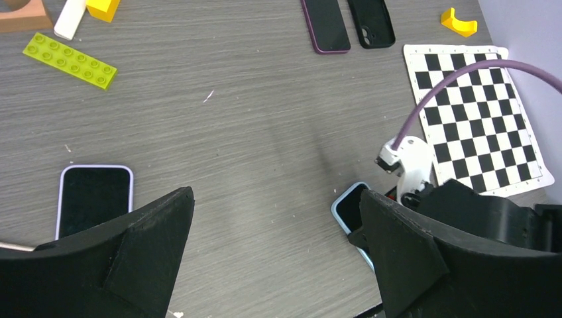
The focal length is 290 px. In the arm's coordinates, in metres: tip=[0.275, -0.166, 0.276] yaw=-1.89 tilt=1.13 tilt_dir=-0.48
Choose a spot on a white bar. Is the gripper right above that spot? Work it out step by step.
White bar: at (69, 18)
Going straight down, the gripper lands at: (214, 215)
Gap right in the image ≈ -0.199 m
Gap up in the image ≈ 0.243 m
Image right, in the arm's axes = (cos(yaw), sin(yaw)) = (cos(-1.89), sin(-1.89)) = (-0.314, -0.949)
Image up, in the arm's axes = (-sin(yaw), cos(yaw)) = (0.949, -0.314)
Move = gap right * image right + gap up * image up = -0.199 * (-0.314, -0.949) + 0.243 * (0.949, -0.314) = (0.293, 0.113) m
Goal = tip + move = (0.275, -0.166) + (0.293, 0.113) = (0.568, -0.053) m
Length of the move = sqrt(0.293^2 + 0.113^2) = 0.314 m
Lined up (within 0.02 m)? 0.314 >= 0.02, so no
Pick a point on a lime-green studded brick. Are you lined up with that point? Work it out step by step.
Lime-green studded brick: at (69, 60)
Going straight down, the gripper lands at: (214, 215)
Gap right in the image ≈ -0.191 m
Gap up in the image ≈ 0.186 m
Image right, in the arm's axes = (cos(yaw), sin(yaw)) = (cos(-1.89), sin(-1.89)) = (-0.314, -0.949)
Image up, in the arm's axes = (-sin(yaw), cos(yaw)) = (0.949, -0.314)
Move = gap right * image right + gap up * image up = -0.191 * (-0.314, -0.949) + 0.186 * (0.949, -0.314) = (0.236, 0.123) m
Goal = tip + move = (0.275, -0.166) + (0.236, 0.123) = (0.511, -0.043) m
Length of the move = sqrt(0.236^2 + 0.123^2) = 0.266 m
Lined up (within 0.02 m)? 0.266 >= 0.02, so no
